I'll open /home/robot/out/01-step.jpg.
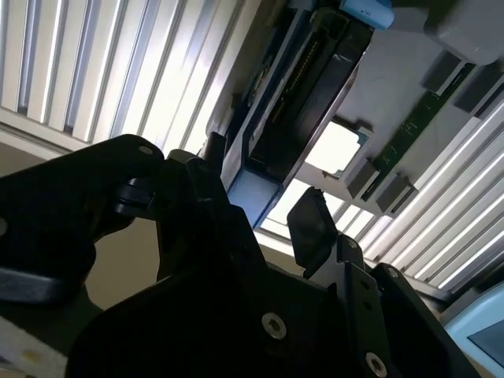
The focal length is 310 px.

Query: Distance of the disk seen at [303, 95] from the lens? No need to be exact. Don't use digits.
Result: One hundred seventeen millimetres.
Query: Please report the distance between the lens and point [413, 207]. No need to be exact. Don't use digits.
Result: Three hundred twenty-nine millimetres.
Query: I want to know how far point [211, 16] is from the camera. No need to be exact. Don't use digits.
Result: Two hundred forty-five millimetres.
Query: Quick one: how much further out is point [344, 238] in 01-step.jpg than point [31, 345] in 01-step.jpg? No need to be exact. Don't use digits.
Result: Sixty-nine millimetres.
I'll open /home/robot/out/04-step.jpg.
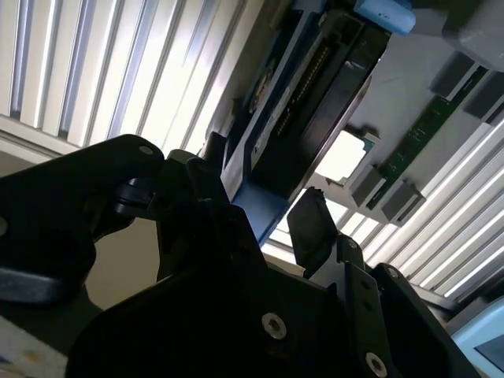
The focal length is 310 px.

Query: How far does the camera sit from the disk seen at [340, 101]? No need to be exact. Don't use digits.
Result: One hundred five millimetres.
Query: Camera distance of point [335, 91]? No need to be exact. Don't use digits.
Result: One hundred three millimetres.
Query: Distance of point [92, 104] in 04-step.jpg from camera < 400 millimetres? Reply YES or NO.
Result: YES.
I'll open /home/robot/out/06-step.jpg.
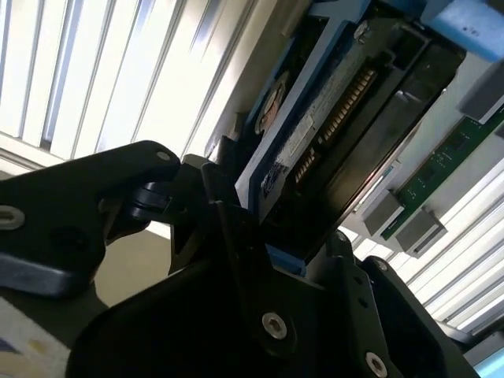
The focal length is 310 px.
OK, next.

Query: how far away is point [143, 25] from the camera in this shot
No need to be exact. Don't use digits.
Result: Two hundred twelve millimetres.
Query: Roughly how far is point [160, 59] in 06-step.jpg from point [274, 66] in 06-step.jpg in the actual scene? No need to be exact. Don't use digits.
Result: Eighty-three millimetres.
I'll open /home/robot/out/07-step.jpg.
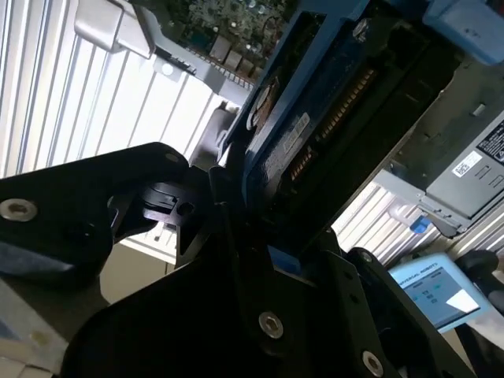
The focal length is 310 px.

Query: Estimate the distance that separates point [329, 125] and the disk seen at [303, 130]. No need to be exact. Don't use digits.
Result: Eleven millimetres.
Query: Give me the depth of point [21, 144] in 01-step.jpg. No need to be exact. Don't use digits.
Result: Three hundred nine millimetres.
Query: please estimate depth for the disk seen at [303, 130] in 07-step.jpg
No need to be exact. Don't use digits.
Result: One hundred five millimetres.
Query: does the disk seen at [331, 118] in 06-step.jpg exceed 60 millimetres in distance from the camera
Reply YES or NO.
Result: YES.
